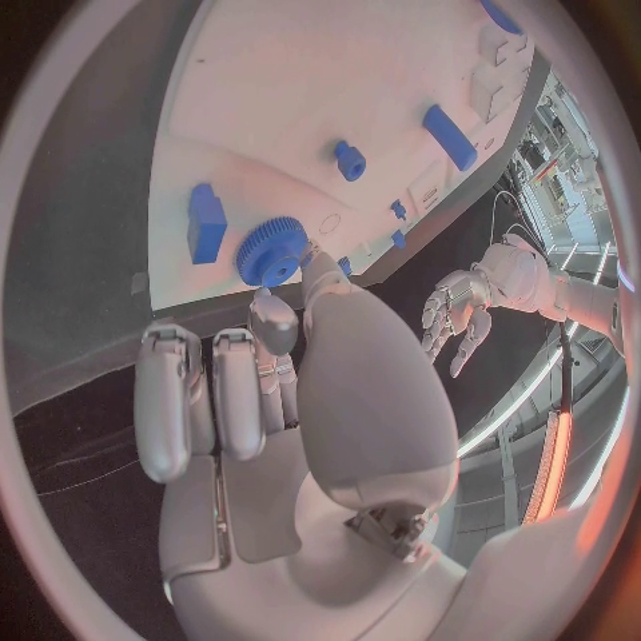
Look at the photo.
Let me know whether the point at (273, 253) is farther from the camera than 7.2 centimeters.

Yes.

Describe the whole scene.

A robotic hand with silver and grey fingers reaches toward a pale surface holding several blue parts, including a toothed gear. Another robotic hand is off to the right, with bright strips of light and equipment in the background. The view is rounded and distorted, as if through a wide-angle lens.

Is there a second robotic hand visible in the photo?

Yes, another robotic hand is visible on the right side.

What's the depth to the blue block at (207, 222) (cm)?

6.2

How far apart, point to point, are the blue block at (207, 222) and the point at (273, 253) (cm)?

7.6

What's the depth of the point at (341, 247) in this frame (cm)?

24.0

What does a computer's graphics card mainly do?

It processes and renders the images that are shown on the screen.

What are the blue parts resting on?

A pale, light-coloured board or tabletop.

